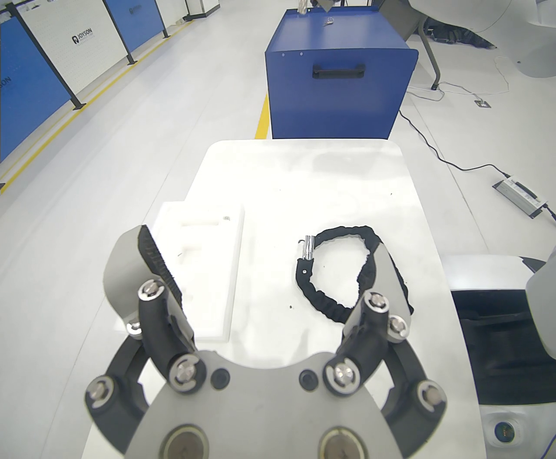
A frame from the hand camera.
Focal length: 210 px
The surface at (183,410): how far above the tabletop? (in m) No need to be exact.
0.33m.

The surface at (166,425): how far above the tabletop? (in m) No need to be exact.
0.33m.

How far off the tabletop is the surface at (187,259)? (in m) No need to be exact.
0.03m.

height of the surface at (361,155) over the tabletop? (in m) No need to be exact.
0.00m.

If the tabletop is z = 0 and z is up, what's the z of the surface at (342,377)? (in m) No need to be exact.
0.32m.

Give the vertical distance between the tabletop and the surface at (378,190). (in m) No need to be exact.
0.00m.

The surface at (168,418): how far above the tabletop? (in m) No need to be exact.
0.33m.

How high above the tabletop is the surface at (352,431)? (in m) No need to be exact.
0.32m.

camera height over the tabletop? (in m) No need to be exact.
0.39m.

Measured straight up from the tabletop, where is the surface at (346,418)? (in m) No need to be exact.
0.32m.

